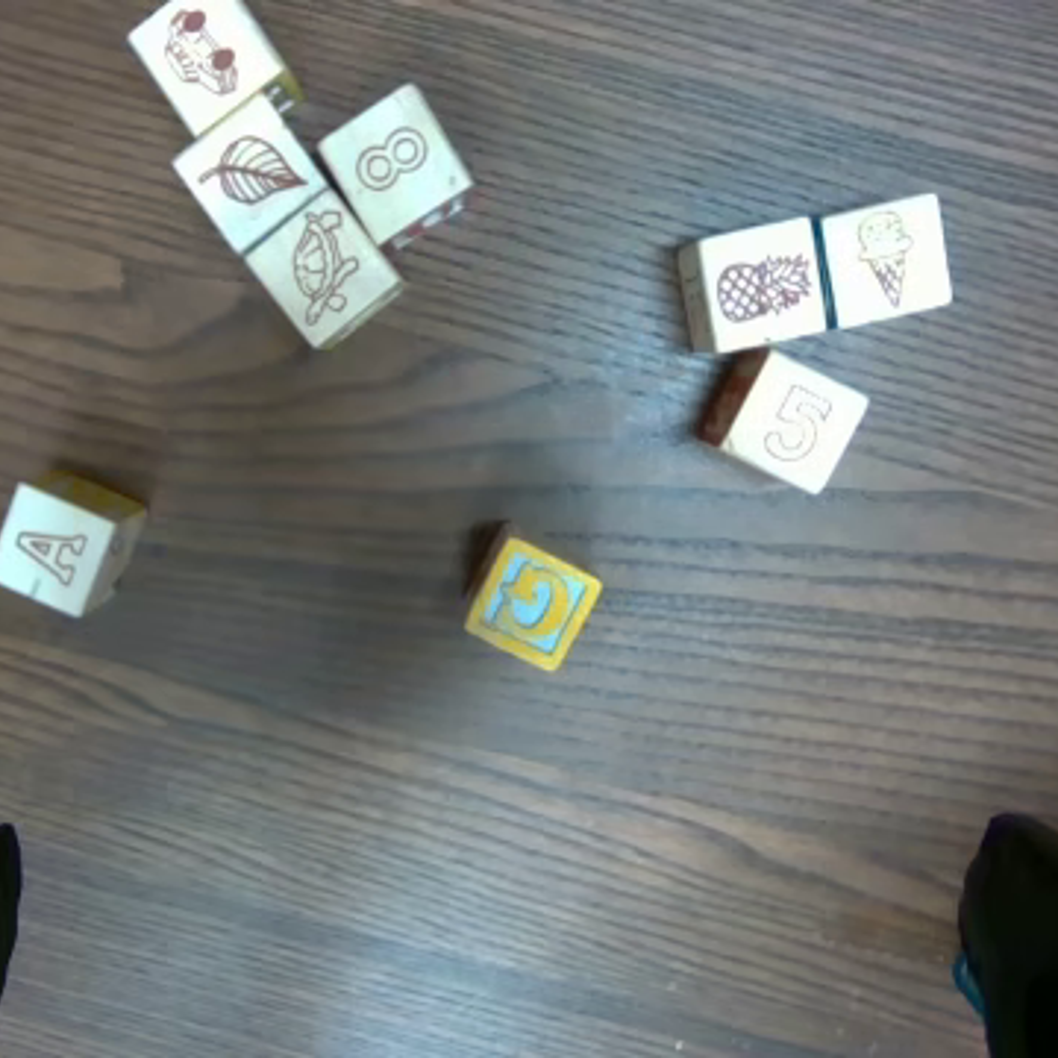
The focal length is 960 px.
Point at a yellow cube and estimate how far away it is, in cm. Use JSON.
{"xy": [539, 592], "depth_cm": 26.5}
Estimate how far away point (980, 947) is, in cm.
9.0
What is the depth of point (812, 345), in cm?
28.1
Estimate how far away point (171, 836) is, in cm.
31.3
